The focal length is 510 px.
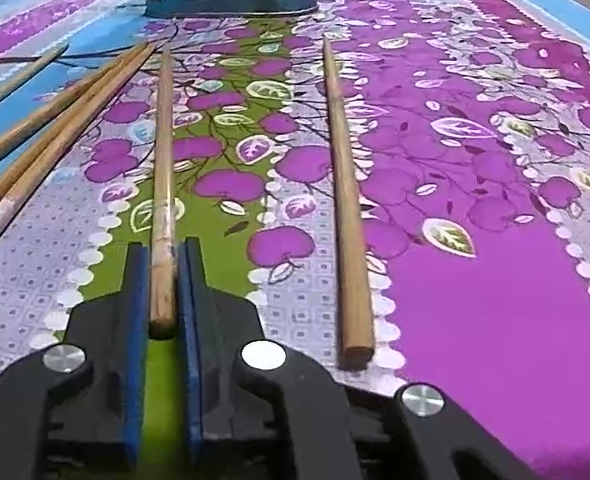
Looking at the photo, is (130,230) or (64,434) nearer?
(64,434)

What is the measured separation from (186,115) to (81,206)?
7.6cm

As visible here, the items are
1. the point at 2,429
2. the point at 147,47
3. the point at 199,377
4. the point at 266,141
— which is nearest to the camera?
the point at 2,429

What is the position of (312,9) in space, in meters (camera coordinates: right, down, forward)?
(0.019, -0.177, 0.373)

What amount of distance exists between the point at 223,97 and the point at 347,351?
159 mm

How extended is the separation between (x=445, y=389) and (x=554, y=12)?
1.393 ft

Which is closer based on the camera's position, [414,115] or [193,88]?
[414,115]

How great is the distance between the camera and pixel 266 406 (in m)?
0.080

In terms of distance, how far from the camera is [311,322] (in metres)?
0.123

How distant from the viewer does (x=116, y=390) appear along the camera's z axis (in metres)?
0.076

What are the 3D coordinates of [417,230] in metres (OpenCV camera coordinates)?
(0.037, -0.002, 0.152)

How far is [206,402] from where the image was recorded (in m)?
0.077

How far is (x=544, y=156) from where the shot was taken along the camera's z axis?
18.7cm

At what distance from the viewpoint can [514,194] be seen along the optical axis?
167 mm

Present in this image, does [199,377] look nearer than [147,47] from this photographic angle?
Yes

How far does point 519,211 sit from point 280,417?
118mm

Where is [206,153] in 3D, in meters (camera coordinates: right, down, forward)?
(-0.033, -0.032, 0.189)

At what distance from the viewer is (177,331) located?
0.117 meters

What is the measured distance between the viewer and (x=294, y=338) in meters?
0.119

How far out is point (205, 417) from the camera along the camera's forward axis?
75 millimetres

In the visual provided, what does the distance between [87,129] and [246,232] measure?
10.5 cm

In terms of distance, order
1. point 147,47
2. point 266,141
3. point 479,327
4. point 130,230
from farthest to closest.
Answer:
1. point 147,47
2. point 266,141
3. point 130,230
4. point 479,327
